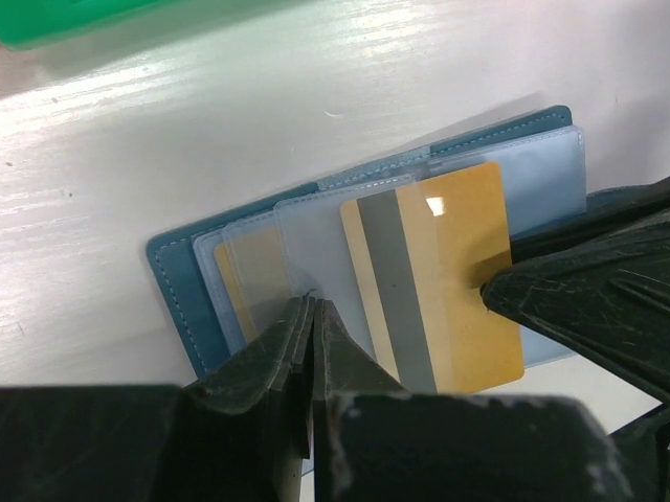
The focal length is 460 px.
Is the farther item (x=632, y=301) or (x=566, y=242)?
(x=566, y=242)

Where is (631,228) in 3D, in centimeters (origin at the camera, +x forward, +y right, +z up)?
(13.1, 8.5, 0.6)

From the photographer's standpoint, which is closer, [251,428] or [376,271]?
[251,428]

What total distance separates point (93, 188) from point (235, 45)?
0.057m

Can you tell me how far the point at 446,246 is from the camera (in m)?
0.151

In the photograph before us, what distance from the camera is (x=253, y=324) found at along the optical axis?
0.147 meters

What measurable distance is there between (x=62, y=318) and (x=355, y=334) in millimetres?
90

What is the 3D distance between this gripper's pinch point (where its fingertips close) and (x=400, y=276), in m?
0.030

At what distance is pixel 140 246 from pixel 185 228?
0.046ft

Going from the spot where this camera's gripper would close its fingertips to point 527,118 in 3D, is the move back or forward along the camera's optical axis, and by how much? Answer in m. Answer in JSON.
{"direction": "forward", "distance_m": 0.032}

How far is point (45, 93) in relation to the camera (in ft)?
0.379

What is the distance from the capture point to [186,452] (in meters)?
0.038

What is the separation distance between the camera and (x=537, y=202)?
0.162m

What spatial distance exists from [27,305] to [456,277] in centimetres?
13.1

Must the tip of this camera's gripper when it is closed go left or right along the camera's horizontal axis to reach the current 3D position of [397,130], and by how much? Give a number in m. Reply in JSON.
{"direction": "right", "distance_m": 0.029}

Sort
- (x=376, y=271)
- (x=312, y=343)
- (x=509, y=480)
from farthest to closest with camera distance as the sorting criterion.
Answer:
(x=376, y=271) > (x=312, y=343) > (x=509, y=480)

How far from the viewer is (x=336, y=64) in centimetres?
14.5

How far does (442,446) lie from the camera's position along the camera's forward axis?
0.100 feet

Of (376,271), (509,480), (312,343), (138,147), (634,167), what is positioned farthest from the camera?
(634,167)

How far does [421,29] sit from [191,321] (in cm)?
12.3

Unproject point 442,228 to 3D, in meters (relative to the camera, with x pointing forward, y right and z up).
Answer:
(0.149, 0.035, 0.007)

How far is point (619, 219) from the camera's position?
148 millimetres

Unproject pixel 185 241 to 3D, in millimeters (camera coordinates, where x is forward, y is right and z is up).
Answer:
(138, -46, 3)

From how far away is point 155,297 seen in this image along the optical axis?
138 millimetres

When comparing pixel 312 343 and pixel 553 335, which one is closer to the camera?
pixel 312 343

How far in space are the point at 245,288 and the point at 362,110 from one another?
7.0cm

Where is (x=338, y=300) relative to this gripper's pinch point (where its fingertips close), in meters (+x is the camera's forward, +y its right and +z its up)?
(0.003, 0.008, 0.002)
